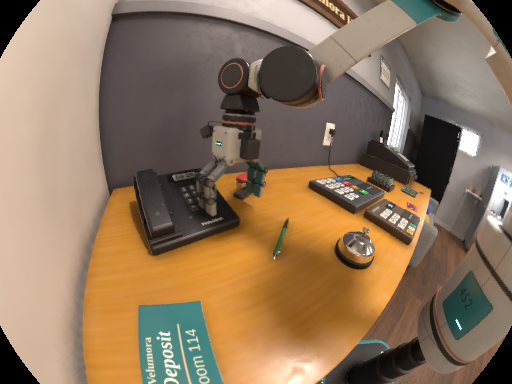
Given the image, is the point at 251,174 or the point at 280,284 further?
the point at 251,174

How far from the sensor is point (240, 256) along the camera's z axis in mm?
284

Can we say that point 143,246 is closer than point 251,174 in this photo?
Yes

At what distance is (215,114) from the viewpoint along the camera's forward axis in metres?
0.52

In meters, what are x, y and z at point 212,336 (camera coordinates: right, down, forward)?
(-0.051, 0.170, 0.151)

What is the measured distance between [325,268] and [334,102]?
846 millimetres

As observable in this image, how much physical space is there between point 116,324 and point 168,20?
709mm

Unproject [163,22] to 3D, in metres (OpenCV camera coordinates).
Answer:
(-0.276, -0.505, 0.286)

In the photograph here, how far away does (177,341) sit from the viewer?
0.435 ft

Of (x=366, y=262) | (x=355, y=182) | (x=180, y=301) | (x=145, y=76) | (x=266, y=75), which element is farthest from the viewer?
(x=355, y=182)

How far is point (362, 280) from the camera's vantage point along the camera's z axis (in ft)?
0.79

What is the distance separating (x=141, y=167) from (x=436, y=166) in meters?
3.38

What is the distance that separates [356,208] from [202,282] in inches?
17.06

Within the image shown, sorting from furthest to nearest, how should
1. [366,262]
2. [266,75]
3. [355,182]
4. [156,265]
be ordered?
[355,182] > [366,262] > [156,265] > [266,75]

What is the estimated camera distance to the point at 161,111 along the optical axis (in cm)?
42.8

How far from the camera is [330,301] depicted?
0.21 metres

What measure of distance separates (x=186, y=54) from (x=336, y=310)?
2.287 ft

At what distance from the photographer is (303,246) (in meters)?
0.32

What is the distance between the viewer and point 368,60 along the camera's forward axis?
792mm

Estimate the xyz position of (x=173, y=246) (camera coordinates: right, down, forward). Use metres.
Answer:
(-0.142, 0.094, 0.267)

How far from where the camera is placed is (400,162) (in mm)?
849

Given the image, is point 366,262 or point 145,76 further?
point 145,76

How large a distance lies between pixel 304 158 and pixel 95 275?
87.6cm
